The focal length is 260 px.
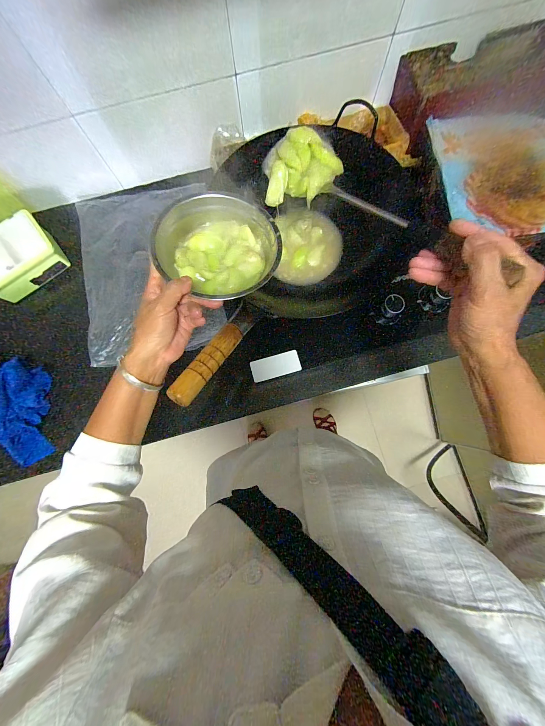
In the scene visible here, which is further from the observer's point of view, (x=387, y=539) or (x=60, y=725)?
(x=387, y=539)

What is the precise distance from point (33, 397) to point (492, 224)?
37.59 inches

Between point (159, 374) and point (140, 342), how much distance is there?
0.151ft

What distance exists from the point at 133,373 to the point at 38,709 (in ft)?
0.774

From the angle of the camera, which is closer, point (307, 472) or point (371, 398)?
point (307, 472)

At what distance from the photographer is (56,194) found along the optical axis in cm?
61.4

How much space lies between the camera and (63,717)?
0.461 feet

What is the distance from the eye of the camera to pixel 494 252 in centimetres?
22.7

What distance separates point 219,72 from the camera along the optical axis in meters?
0.476

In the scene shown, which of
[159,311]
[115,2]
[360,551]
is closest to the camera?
[360,551]

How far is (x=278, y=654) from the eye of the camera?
0.148 meters

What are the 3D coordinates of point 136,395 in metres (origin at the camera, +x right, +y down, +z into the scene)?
(-0.159, 0.038, 0.307)

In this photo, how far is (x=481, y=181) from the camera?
51.3cm

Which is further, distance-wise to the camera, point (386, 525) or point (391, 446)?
point (391, 446)

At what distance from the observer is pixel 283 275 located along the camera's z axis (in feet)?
1.644

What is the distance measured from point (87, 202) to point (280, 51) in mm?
503

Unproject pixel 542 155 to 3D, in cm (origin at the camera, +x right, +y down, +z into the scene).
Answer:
(53.5, -41.2, 52.3)

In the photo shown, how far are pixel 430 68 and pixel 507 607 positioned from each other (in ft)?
2.845

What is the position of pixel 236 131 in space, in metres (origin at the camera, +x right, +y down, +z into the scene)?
(-0.076, -0.487, 0.555)

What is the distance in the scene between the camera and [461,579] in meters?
0.194

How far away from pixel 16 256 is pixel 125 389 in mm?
514

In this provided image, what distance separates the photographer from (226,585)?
18.8cm

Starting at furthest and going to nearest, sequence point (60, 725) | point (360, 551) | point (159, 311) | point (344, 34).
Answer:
1. point (344, 34)
2. point (159, 311)
3. point (360, 551)
4. point (60, 725)
